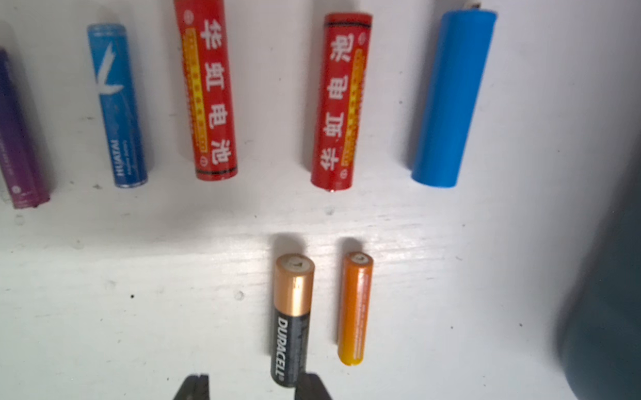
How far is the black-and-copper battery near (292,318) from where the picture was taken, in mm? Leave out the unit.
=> 123
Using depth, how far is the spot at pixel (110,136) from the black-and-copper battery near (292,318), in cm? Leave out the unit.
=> 8.2
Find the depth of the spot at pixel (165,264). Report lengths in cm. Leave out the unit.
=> 11.7
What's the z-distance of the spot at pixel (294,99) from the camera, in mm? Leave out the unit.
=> 109
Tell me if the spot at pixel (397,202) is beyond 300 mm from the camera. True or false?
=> False.
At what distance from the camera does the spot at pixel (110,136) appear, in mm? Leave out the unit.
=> 90
